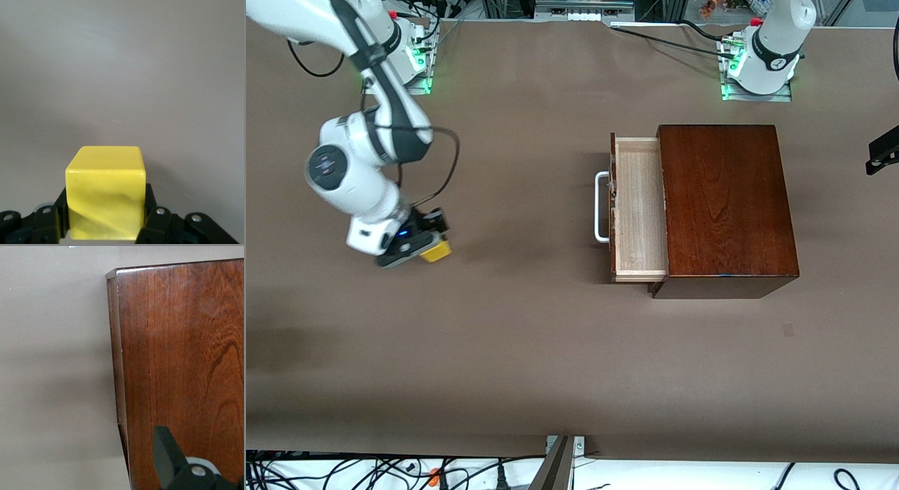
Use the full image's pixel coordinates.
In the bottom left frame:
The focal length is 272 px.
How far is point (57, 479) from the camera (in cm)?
64.1
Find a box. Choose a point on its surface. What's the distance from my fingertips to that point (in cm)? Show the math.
Where the fingertips would meet: at (74, 432), depth ~ 16.4 cm
Box: at (207, 370), depth ~ 38.5 cm
Forward = object depth - fingertip depth = 38.5 - 16.4 = 22.1 cm
Right of the fingertips ~ 17.7 cm
Down from the fingertips ~ -0.5 cm
Distance = sqrt(forward**2 + right**2 + down**2) = sqrt(22.1**2 + 17.7**2 + (-0.5)**2) = 28.3 cm
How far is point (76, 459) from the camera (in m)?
0.63
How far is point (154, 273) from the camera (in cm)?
36.1
